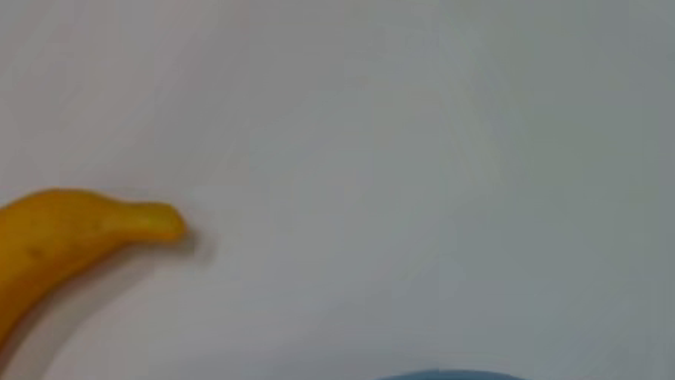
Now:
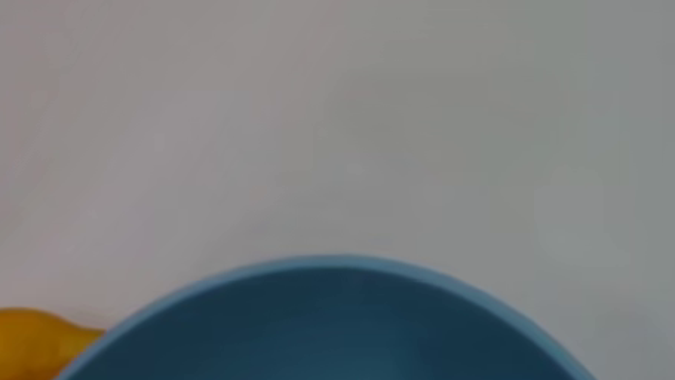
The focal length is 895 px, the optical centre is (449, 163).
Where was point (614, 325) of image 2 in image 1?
[643, 176]
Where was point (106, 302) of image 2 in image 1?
[149, 183]
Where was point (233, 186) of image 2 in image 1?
[259, 61]
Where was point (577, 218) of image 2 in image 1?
[604, 70]
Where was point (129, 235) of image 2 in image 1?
[164, 117]
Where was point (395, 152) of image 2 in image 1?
[416, 14]
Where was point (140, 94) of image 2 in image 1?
out of view
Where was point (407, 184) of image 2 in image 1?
[430, 47]
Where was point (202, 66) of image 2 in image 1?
out of view
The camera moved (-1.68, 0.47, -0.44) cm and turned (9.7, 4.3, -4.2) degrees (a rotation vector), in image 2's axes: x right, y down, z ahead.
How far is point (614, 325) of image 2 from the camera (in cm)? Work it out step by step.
In image 1: (643, 176)
Lens distortion: small
With the camera's turn undone = (643, 176) rotated by (-9.7, -4.3, 4.2) degrees = (569, 340)
Shift in x = 569 - 614 = -45 px
Pixels from centre = 569 - 449 = 120 px
Depth = (focal length * move right - pixels from centre * move ahead) / shift = (895 * (-1.68) - 120 * (-0.44)) / (-45) = (-1503.6 - (-52.8)) / (-45) = -1450.8 / (-45) = 32.2 cm
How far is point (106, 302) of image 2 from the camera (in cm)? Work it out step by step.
In image 1: (149, 183)
Lens distortion: small
With the camera's turn undone = (149, 183) rotated by (-9.7, -4.3, 4.2) degrees = (60, 314)
Shift in x = 60 - 106 = -46 px
Pixels from centre = 60 - 449 = -389 px
Depth = (focal length * move right - pixels from centre * move ahead) / shift = (895 * (-1.68) - (-389) * (-0.44)) / (-46) = (-1503.6 - 171.16) / (-46) = -1674.76 / (-46) = 36.4 cm
